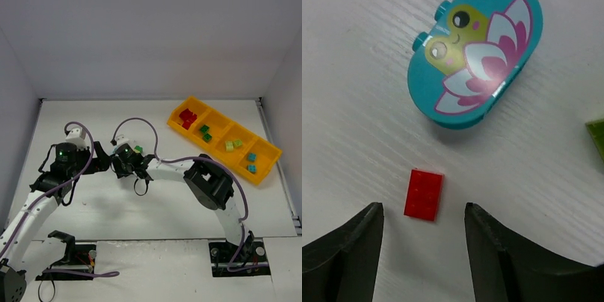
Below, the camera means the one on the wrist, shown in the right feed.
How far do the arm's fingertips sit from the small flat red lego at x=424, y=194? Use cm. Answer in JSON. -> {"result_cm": 0.8}
